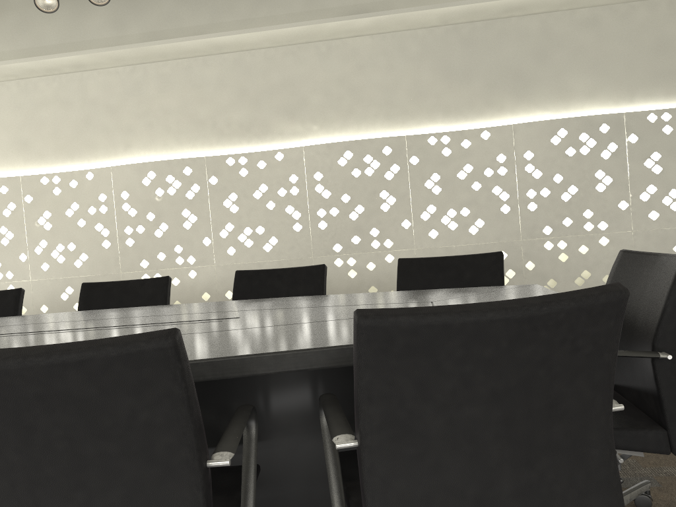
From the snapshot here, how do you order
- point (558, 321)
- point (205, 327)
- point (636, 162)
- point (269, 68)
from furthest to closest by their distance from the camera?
point (269, 68) → point (636, 162) → point (205, 327) → point (558, 321)

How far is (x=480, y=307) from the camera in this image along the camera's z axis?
82 centimetres

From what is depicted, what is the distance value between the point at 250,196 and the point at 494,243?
56.5 inches

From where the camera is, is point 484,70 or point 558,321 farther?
point 484,70

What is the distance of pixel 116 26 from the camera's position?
11.8 ft

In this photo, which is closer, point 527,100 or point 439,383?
point 439,383

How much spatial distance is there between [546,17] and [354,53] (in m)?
1.10

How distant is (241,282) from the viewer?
98.7 inches

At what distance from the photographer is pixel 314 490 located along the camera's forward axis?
55.4 inches

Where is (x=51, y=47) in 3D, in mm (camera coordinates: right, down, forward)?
(-1788, -1282, 3650)

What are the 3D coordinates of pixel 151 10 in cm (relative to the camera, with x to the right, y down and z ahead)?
(-114, -148, 357)

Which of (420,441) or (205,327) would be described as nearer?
(420,441)

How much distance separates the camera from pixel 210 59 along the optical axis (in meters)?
3.53

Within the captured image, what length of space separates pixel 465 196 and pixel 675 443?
7.04 ft

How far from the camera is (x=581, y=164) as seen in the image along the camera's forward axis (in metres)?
3.23

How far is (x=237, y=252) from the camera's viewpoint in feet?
11.4

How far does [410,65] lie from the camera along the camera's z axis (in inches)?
134

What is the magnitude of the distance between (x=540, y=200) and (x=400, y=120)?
3.01ft

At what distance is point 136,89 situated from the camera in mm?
3597

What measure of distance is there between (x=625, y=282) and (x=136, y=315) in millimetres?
1519

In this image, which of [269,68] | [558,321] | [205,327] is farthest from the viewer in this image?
[269,68]

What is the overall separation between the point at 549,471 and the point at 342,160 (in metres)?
2.73

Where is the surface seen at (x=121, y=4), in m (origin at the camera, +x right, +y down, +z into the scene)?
(-1.33, -1.52, 3.59)
